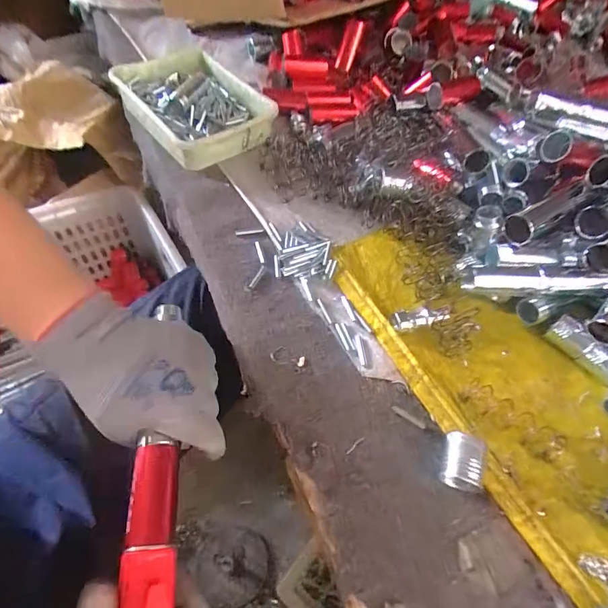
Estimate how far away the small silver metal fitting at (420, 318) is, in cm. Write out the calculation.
Edges: (391, 323), (450, 312)
Real size: about 5.4 cm
Size in pixels = sqrt((450 - 391)^2 + (323 - 312)^2) = 60 px
Focal length: about 400 px
Distance from the camera = focal length * real size / size in pixels = 400 * 5.4 / 60 = 36.0 cm
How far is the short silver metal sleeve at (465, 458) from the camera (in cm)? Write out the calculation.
Edges: (462, 432), (462, 491)
Real size: about 4.2 cm
Size in pixels = 491 - 432 = 59 px
Distance from the camera = focal length * real size / size in pixels = 400 * 4.2 / 59 = 28.5 cm
